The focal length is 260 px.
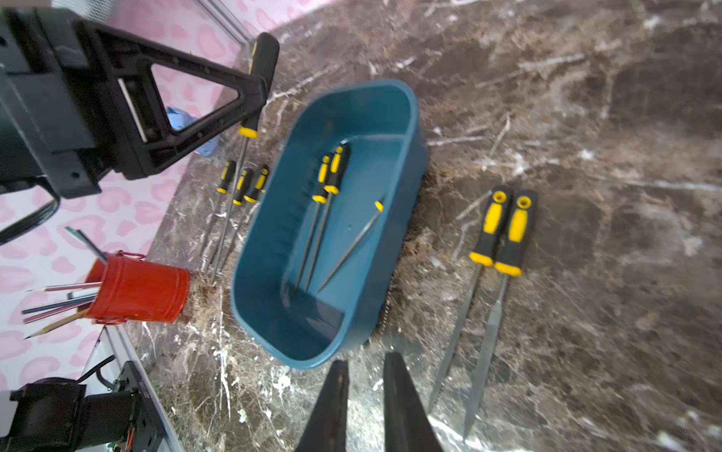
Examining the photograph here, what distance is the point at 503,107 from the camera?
0.796 feet

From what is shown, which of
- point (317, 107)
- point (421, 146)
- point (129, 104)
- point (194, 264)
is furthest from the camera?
point (194, 264)

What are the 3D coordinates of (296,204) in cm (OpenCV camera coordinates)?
(-8.1, -2.4, 32.4)

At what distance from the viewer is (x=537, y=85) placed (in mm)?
232

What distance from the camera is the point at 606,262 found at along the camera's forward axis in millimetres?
172

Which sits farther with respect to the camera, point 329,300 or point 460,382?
point 329,300

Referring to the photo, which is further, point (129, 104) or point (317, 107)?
point (317, 107)

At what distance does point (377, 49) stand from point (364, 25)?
7.2cm

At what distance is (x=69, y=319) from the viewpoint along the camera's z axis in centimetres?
34.8

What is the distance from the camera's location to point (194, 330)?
1.322 feet

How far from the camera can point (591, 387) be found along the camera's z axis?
0.518 feet

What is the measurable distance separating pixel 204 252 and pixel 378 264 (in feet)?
1.27

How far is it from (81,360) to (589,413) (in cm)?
92.0

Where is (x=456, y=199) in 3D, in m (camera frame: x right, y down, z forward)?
(0.087, -0.023, 0.240)

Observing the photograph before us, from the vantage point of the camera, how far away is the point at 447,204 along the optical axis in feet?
0.80

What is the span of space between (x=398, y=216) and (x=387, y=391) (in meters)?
0.15

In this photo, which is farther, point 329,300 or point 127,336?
point 127,336

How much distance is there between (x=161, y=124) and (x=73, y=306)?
0.43 meters

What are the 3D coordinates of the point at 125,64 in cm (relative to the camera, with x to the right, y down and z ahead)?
(-11.2, -7.1, 12.1)

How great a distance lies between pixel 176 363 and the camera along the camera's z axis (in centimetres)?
40.4

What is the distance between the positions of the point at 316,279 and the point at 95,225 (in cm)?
61.4

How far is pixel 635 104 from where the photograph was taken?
0.19m

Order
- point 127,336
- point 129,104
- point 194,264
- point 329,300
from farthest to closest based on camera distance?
1. point 127,336
2. point 194,264
3. point 329,300
4. point 129,104
